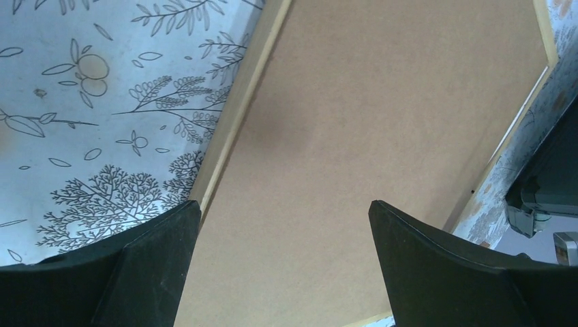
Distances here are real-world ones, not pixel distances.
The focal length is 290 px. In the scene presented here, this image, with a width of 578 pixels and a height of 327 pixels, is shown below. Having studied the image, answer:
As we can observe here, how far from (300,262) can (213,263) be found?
78mm

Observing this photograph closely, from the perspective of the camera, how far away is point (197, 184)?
0.533 feet

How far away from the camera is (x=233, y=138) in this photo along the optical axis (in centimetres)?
15.5

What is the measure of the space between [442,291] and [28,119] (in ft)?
0.505

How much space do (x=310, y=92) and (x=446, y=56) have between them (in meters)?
0.138

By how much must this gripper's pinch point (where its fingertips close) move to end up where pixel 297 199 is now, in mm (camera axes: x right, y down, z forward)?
(7, 4, 53)

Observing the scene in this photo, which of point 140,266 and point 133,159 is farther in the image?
point 133,159

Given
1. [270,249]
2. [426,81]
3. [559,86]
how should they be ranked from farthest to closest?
[559,86]
[426,81]
[270,249]

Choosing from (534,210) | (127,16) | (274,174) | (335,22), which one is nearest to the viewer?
(127,16)

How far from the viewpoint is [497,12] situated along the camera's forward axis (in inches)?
9.93

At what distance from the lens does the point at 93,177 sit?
0.132 m

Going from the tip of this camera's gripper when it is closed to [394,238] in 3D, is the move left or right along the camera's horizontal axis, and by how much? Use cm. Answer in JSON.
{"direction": "right", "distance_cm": 4.3}

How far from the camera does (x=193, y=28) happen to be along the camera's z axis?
13.0 cm

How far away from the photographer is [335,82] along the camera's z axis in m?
0.179

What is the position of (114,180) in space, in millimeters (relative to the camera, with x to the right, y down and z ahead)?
(-84, 6, 138)

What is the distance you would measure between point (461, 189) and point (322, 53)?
31.2cm

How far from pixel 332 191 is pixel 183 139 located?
117mm

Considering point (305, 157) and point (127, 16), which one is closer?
point (127, 16)

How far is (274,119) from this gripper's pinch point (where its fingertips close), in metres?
0.049

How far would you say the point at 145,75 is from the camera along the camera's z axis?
4.99 inches

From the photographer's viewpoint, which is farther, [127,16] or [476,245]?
[127,16]

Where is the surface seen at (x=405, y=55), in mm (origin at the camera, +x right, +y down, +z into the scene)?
(81, -78, 205)

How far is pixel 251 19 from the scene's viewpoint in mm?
143

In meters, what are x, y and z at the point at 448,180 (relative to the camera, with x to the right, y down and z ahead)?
(0.186, 0.017, 0.343)

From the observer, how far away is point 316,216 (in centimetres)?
22.3

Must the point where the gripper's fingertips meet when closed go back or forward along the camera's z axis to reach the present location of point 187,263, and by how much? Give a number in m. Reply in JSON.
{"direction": "back", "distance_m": 0.021}

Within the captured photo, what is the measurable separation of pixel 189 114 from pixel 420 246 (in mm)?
117
